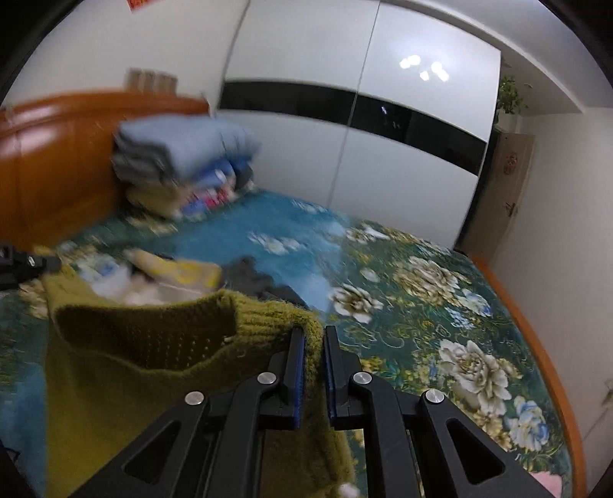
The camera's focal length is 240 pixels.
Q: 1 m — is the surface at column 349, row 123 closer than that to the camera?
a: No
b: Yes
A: a: No
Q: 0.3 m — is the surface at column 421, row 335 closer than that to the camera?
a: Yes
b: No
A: b: No
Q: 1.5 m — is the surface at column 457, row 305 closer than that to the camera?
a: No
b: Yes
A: b: Yes
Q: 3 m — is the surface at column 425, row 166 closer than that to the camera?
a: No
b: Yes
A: b: Yes
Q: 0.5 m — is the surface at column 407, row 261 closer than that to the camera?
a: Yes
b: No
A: b: No
